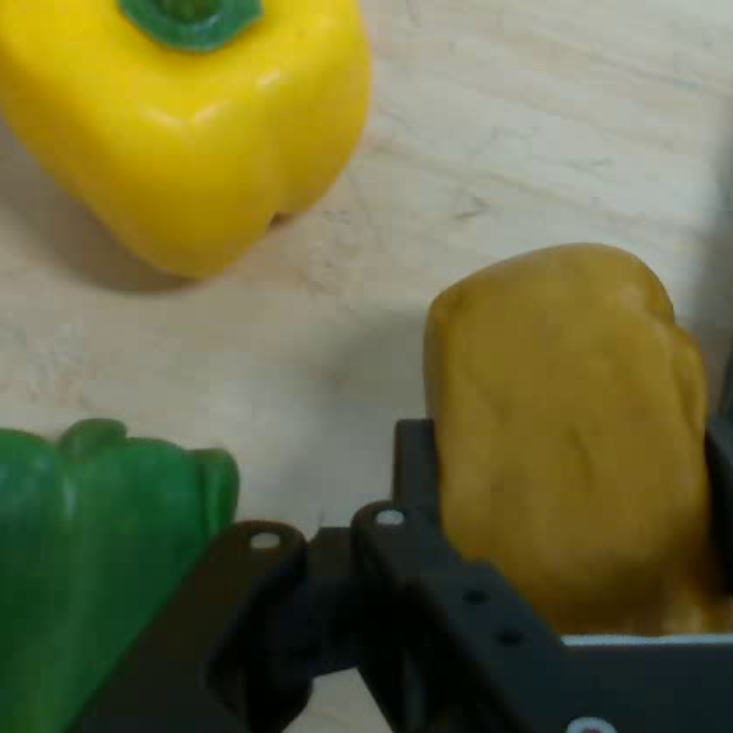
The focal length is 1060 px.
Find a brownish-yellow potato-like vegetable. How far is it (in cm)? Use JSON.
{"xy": [565, 377], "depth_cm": 17.8}
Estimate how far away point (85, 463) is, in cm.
18.6
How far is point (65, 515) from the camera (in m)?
0.181
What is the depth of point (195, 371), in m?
0.249
